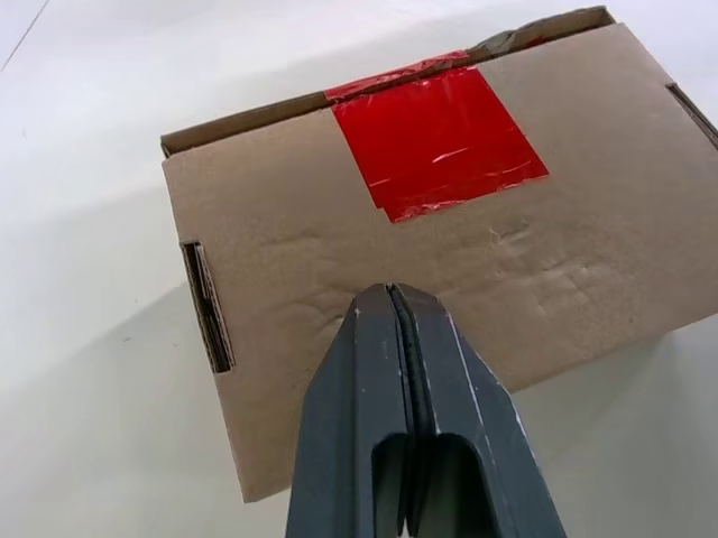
Q: Across, is the red tape bigger than 0.9 in? Reply YES or NO.
A: YES
